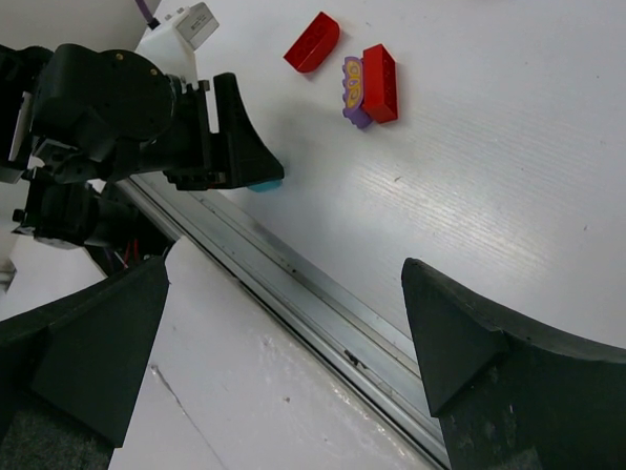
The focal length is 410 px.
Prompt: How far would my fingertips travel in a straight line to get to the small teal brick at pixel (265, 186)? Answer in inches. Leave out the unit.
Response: 11.7

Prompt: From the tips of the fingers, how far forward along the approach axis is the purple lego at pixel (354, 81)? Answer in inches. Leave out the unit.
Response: 10.1

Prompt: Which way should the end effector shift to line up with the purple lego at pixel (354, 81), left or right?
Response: right

